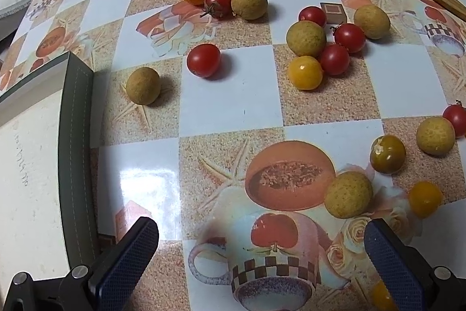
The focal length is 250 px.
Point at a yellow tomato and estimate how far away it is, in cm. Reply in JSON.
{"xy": [305, 71], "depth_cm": 14.1}
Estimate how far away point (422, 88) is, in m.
0.153
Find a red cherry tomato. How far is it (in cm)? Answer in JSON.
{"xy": [202, 60], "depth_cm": 14.6}
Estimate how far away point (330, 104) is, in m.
0.153
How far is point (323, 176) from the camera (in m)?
0.141
